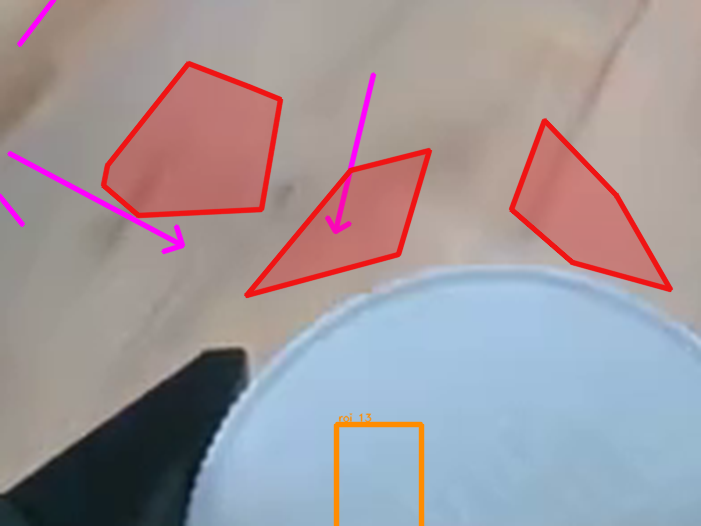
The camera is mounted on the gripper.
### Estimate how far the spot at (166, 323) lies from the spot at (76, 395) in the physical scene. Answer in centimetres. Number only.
2.8

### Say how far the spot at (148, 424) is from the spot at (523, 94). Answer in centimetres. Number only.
27.5

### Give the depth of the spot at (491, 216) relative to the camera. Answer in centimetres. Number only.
31.7

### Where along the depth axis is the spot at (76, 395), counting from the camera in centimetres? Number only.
27.3

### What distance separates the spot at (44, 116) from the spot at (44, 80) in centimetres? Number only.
1.6

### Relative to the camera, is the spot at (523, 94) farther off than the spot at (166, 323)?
Yes.

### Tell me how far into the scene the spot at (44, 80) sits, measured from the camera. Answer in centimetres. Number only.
33.9

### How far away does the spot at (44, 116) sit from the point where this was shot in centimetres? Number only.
33.0

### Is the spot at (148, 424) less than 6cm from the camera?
No.

